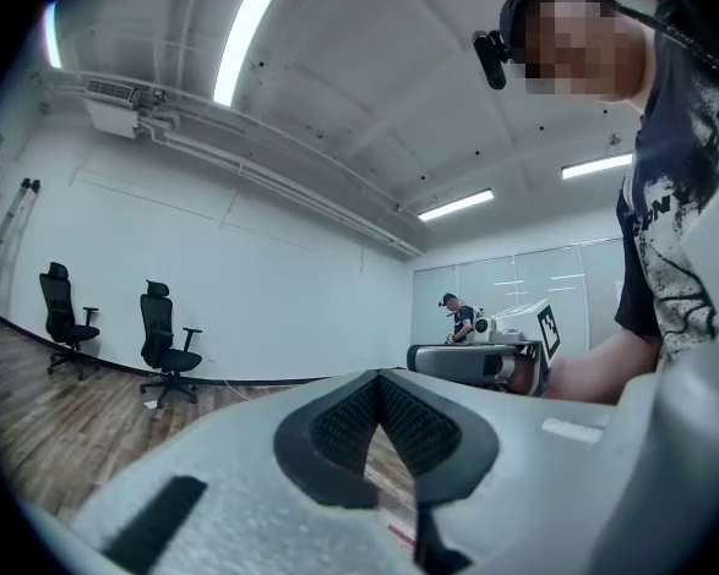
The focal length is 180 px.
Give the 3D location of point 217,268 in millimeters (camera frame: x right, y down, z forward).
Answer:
(-1882, -237, 2141)

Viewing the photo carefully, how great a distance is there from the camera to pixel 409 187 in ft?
10.86

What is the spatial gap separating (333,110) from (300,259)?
2.28 meters

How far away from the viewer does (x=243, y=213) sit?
7.810 ft

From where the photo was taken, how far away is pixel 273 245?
2641mm

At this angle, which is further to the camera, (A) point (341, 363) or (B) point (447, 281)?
(B) point (447, 281)

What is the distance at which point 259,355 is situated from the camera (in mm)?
2350

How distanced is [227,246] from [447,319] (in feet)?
12.76

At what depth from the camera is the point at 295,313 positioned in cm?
275.7

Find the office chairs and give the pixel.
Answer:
(159, 319)

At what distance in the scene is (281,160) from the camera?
7.746 feet

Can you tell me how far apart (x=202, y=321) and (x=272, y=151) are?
2.56m

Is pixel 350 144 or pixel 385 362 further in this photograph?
pixel 385 362

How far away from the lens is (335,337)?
310.8 centimetres

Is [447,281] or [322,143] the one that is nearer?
[322,143]

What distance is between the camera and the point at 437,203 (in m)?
3.37

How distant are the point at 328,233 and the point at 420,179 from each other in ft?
6.54

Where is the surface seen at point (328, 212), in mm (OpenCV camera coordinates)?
(-497, -1198, 2818)
